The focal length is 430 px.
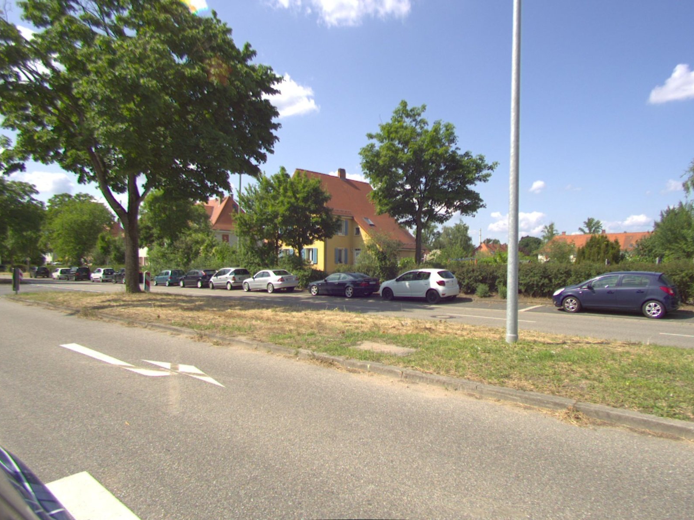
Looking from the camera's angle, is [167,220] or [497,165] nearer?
[497,165]

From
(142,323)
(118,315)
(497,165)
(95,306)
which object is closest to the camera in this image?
(142,323)

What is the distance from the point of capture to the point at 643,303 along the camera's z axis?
1386cm

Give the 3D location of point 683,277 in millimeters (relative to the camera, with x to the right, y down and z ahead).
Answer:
(12086, 621, 15096)

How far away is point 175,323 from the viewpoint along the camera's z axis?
32.3 feet

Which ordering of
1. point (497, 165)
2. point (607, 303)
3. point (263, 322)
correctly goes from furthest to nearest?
point (497, 165) → point (607, 303) → point (263, 322)

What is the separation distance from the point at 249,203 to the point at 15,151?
15.8 meters

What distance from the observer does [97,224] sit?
203ft

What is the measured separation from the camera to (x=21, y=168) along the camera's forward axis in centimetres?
1906

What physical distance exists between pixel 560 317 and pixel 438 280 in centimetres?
647

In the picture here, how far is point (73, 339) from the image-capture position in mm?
8689

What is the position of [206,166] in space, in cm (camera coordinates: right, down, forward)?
(-490, -319, 1537)

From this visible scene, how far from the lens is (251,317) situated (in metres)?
10.6

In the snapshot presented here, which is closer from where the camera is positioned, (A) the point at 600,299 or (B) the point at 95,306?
(B) the point at 95,306

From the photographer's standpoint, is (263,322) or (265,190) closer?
(263,322)

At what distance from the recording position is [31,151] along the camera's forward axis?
18966 millimetres

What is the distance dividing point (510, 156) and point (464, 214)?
19.7m

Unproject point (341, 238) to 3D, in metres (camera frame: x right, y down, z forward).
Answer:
(-0.53, -2.02, 42.26)

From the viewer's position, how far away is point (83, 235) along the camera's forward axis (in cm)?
6130

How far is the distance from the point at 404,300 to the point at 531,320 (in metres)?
9.09

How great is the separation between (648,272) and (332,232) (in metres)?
22.3

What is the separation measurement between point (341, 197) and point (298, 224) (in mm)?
15256

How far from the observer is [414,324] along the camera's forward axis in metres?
9.15
